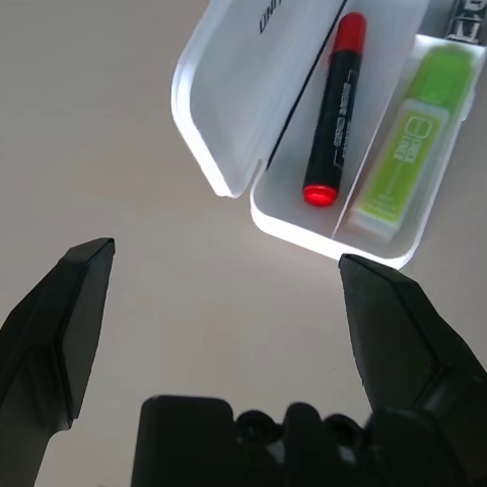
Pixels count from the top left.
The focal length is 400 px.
Q: To push the marker at pixel (321, 187) off the farther of the photo's left and right edges, which side of it do I poke, right or left?
A: right
Q: A gripper sweeps horizontally across the image from the right edge to the left edge. Which does it pass first, the highlighter at pixel (438, 90) or the marker at pixel (321, 187)?
A: the highlighter
Q: Turn this picture through a half turn: is the highlighter at pixel (438, 90) then on the left or right of it?
A: left
